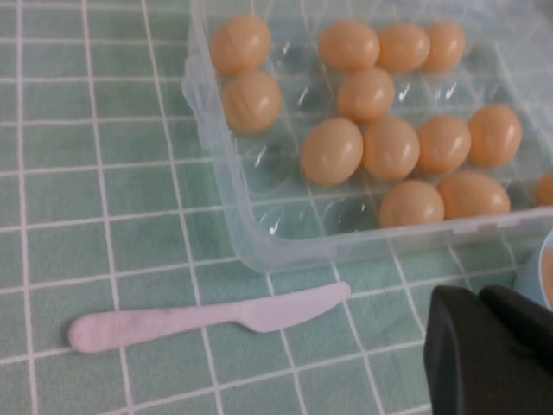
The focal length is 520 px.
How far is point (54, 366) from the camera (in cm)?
29.9
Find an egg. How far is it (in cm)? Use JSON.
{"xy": [333, 147], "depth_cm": 37.0}
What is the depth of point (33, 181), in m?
0.353
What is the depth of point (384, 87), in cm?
40.8
